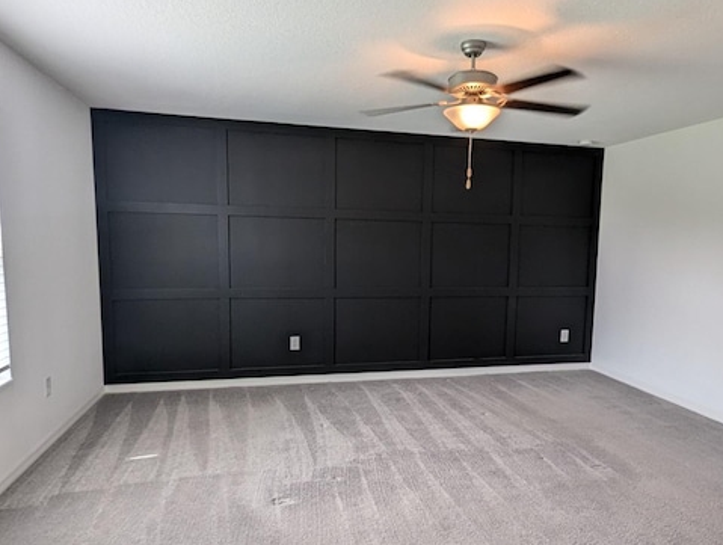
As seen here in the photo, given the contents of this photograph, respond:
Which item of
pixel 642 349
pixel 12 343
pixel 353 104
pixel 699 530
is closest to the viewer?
pixel 699 530

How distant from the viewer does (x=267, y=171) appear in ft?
13.9

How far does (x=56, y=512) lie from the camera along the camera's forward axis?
7.90ft

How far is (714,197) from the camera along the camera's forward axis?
11.3 ft

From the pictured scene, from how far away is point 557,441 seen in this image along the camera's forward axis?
310 cm

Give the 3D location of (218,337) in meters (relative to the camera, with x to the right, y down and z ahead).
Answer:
(-1.31, 0.60, 4.30)

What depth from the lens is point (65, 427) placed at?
3.37 meters

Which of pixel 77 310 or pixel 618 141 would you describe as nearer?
pixel 77 310

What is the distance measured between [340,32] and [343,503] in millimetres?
2403

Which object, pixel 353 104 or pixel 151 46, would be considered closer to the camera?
pixel 151 46

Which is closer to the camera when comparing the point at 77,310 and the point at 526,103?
the point at 526,103

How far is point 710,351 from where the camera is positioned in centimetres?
351

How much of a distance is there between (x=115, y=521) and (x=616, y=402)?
379cm

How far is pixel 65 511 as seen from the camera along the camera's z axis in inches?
95.2

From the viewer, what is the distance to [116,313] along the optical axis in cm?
416

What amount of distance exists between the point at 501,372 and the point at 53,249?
4.06 m

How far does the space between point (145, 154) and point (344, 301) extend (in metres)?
2.20

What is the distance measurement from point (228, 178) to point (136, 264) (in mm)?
1104

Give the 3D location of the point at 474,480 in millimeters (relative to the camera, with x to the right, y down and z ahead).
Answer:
(671, 1218, 2612)

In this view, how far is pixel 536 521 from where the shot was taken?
2.22 meters

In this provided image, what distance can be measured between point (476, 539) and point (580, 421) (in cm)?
179

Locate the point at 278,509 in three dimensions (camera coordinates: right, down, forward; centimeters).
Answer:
(-42, 122, 239)

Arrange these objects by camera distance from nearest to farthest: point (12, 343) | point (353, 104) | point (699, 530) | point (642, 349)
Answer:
point (699, 530), point (12, 343), point (353, 104), point (642, 349)
